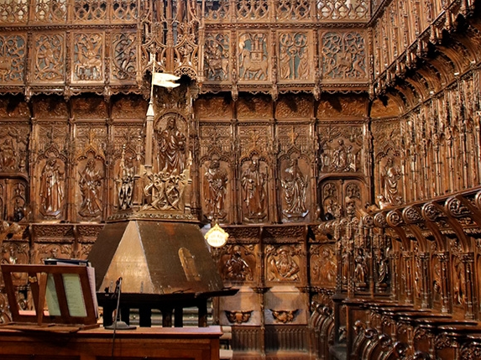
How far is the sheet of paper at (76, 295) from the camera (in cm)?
465.2
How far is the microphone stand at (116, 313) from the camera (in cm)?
466.8
